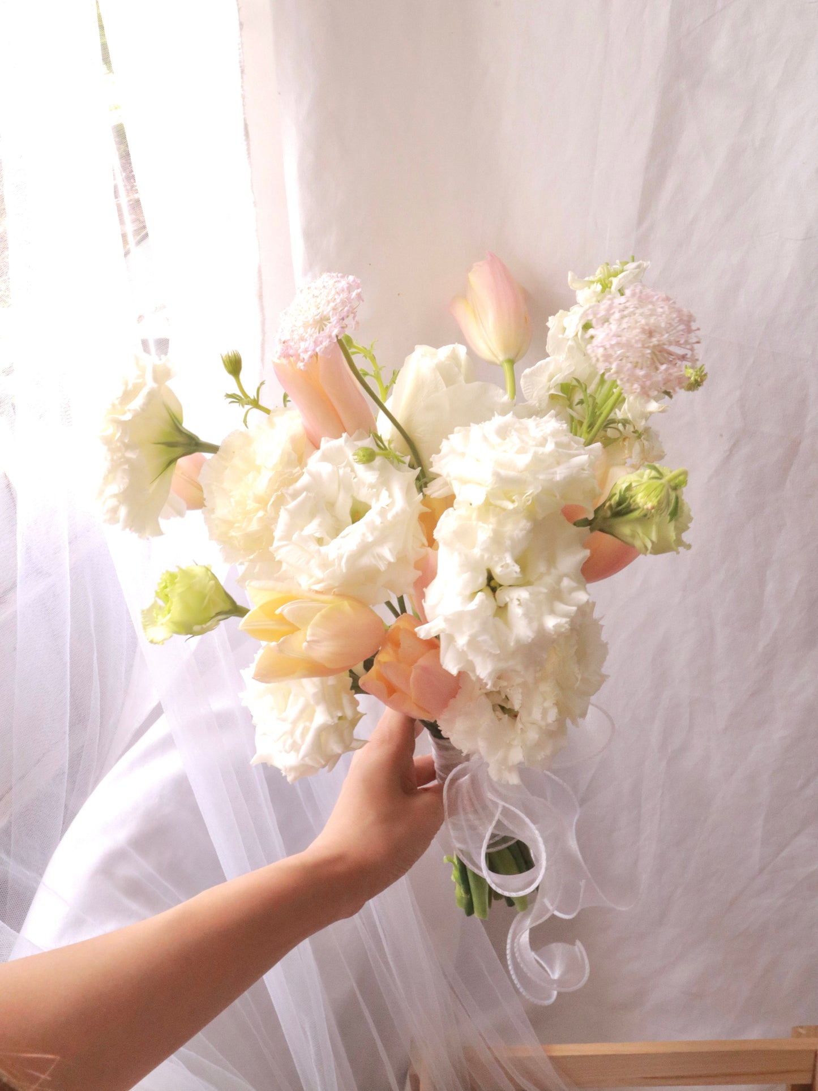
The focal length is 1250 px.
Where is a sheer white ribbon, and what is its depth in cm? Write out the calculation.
Pixel: (545, 843)
Endpoints: (521, 774), (552, 1002)
Apparent size = √((552 − 521)² + (1002 − 774)²) = 230 px
True size ≈ 14.1 cm
Distance = focal length × true size / apparent size = 1250 × 14.1 / 230 = 76.6 cm
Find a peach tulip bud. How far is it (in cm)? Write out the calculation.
Pixel: (309, 632)
Endpoints: (240, 627), (383, 638)
Apparent size = √((383 − 240)² + (638 − 627)²) = 143 px
True size ≈ 7.1 cm
Distance = focal length × true size / apparent size = 1250 × 7.1 / 143 = 62.1 cm
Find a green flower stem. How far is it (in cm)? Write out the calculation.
Pixel: (388, 417)
Endpoints: (338, 338), (429, 480)
Apparent size = √((429 − 338)² + (480 − 338)²) = 169 px
True size ≈ 8.9 cm
Distance = focal length × true size / apparent size = 1250 × 8.9 / 169 = 65.8 cm
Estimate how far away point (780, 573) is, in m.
0.897
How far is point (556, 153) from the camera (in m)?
0.823
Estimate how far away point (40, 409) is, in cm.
70.9
